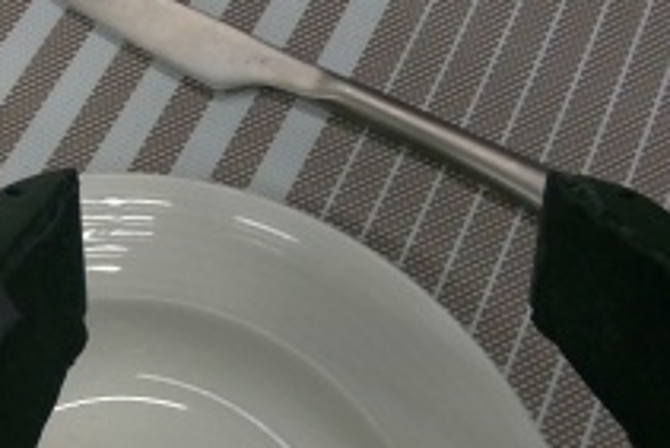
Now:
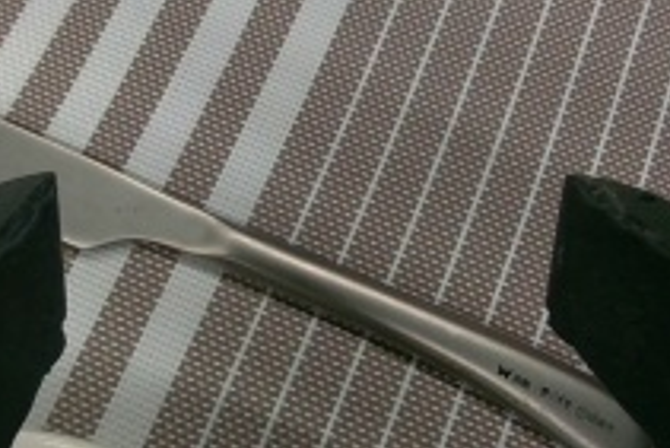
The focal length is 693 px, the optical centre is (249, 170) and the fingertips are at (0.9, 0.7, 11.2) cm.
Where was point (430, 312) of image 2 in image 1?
[496, 153]
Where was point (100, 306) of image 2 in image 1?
[229, 136]
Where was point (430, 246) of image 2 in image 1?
[494, 105]
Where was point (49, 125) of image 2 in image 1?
[191, 0]
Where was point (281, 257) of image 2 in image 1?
[376, 105]
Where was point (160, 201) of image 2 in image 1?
[280, 59]
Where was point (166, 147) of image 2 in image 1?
[284, 20]
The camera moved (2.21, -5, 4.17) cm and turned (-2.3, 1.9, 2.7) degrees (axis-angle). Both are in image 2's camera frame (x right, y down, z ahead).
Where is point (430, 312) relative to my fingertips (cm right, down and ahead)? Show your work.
Same point in image 1: (496, 153)
Lens distortion: small
Without the rotation = (496, 153) rotated by (2.3, -1.9, -2.7) degrees = (469, 114)
Shift in y = 114 - 312 = -198 px
Pixels from centre = 114 - 170 = -56 px
Depth = (focal length * move down - pixels from centre * move ahead) / shift = (693 * (-5) - (-56) * 4.17) / (-198) = (-3465 - (-233.52)) / (-198) = -3231.48 / (-198) = 16.3 cm
Right of the camera = (x - centre x) * depth / focal length = (430 - 249) * 16.3 / 693 = 4.3 cm
Down from the camera = (y - centre y) * depth / focal length = (312 - 170) * 16.3 / 693 = 3.3 cm
Offset = (right, down, depth) - fingertips = (4.3, 3.3, 16.3) - (0.9, 0.7, 11.2) = (3.4, 2.6, 5.1) cm
Between the fingers? no
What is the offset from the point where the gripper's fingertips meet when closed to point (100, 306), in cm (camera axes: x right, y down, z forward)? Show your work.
Same point in image 1: (229, 136)
Lens distortion: small
Without the rotation = (229, 136) rotated by (2.3, -1.9, -2.7) degrees = (204, 110)
Shift in y = 110 - 306 = -196 px
Pixels from centre = 110 - 170 = -60 px
Depth = (focal length * move down - pixels from centre * move ahead) / shift = (693 * (-5) - (-60) * 4.17) / (-196) = (-3465 - (-250.2)) / (-196) = -3214.8 / (-196) = 16.4 cm
Right of the camera = (x - centre x) * depth / focal length = (100 - 249) * 16.4 / 693 = -3.5 cm
Down from the camera = (y - centre y) * depth / focal length = (306 - 170) * 16.4 / 693 = 3.2 cm
Offset = (right, down, depth) - fingertips = (-3.5, 3.2, 16.4) - (0.9, 0.7, 11.2) = (-4.4, 2.5, 5.2) cm
Between the fingers? no
